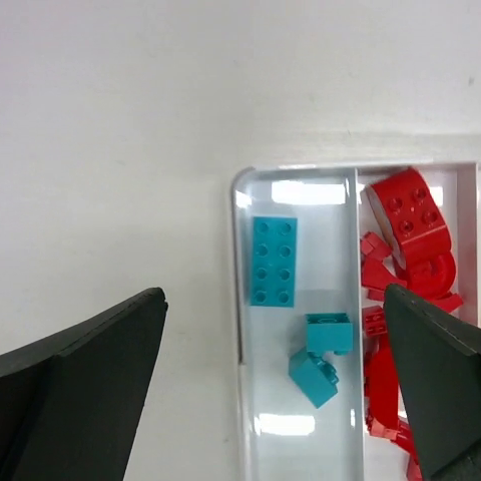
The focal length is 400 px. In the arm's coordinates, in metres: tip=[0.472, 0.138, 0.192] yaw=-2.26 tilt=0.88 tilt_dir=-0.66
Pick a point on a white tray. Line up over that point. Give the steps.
White tray: pixel (298, 441)
Where the gripper would land: (288, 272)
Error right in the picture ≈ 0.004 m
Error up in the picture ≈ -0.134 m
Picture right, in the arm's axes = (cos(yaw), sin(yaw)) = (cos(-2.26), sin(-2.26)) = (-0.636, -0.772)
Picture up, in the arm's axes = (-sin(yaw), cos(yaw)) = (0.772, -0.636)
Move = error right × picture right + error up × picture up = 0.004 × (-0.636, -0.772) + (-0.134) × (0.772, -0.636) = (-0.106, 0.082) m
Goal = tip + move = (0.472, 0.138) + (-0.106, 0.082) = (0.366, 0.220) m
Length of the move = √((-0.106)² + 0.082²) = 0.134 m
Lined up before moving (within 0.02 m)? 0.134 ≥ 0.02, so no
